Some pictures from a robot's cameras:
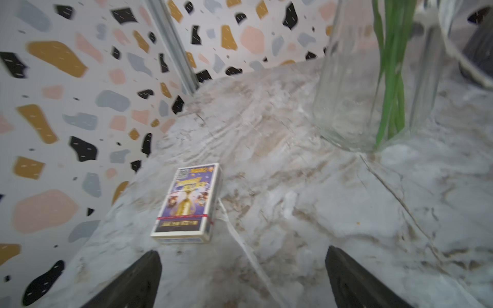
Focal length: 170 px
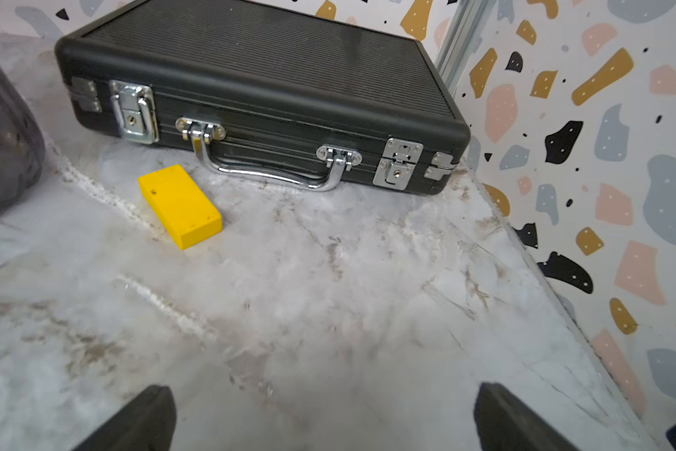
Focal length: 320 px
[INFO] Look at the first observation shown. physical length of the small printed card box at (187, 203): 9.1 centimeters
